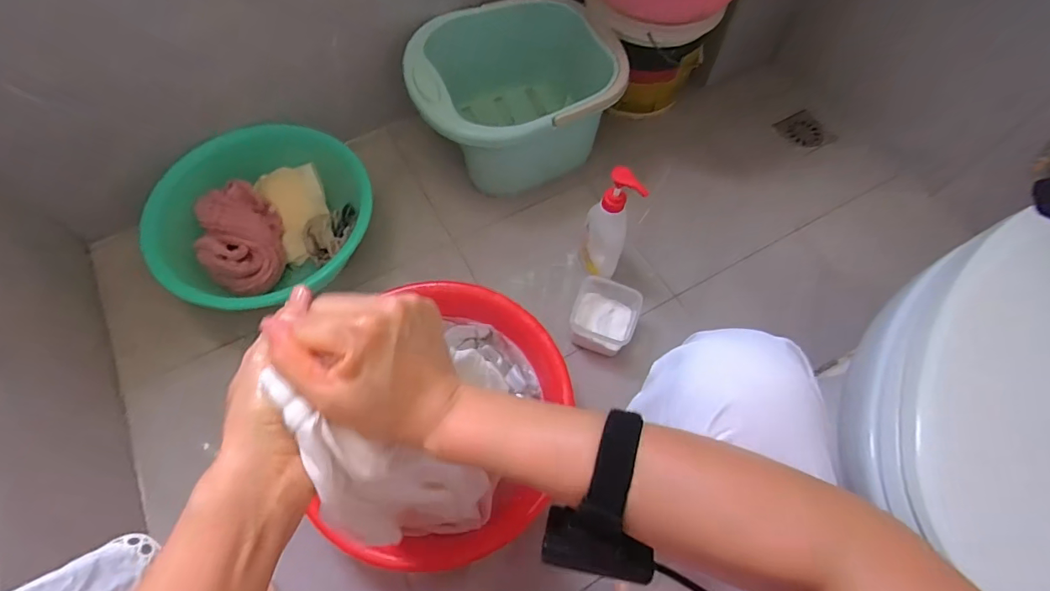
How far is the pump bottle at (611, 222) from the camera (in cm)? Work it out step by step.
Opposite edges: (632, 172), (588, 272)
Real span: about 18.0 cm
Span in pixels = sqrt((632 - 588)^2 + (272 - 172)^2) = 109 px
Focal length: about 480 px
Depth = focal length * real span / span in pixels = 480 * 18.0 / 109 = 79.3 cm
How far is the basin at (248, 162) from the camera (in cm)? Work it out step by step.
Opposite edges: (139, 220), (371, 220)
Real span: about 40.5 cm
Span in pixels = 371 - 139 = 232 px
Depth = focal length * real span / span in pixels = 480 * 40.5 / 232 = 83.8 cm
